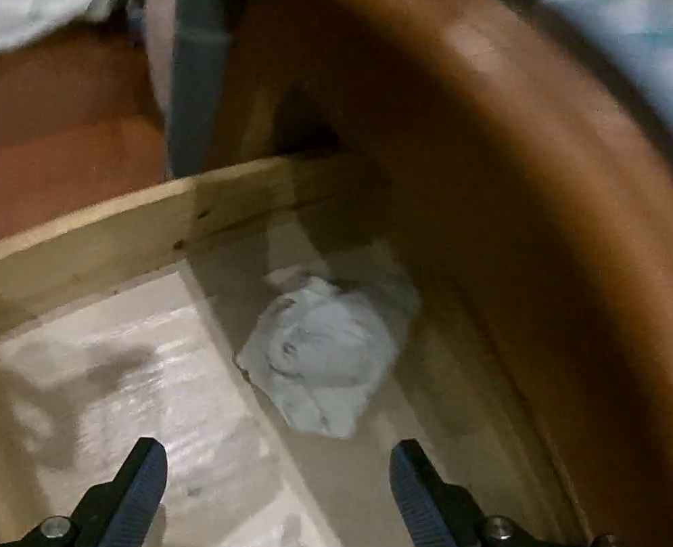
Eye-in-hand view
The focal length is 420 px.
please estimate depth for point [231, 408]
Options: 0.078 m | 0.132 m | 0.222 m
0.222 m
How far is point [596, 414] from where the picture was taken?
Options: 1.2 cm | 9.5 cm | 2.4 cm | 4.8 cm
9.5 cm
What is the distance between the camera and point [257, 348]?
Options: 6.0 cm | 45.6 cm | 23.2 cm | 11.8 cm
23.2 cm
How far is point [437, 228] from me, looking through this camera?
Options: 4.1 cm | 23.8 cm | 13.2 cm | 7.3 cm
13.2 cm
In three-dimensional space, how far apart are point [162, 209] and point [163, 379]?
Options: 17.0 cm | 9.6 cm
9.6 cm
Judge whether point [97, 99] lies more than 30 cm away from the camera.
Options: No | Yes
Yes
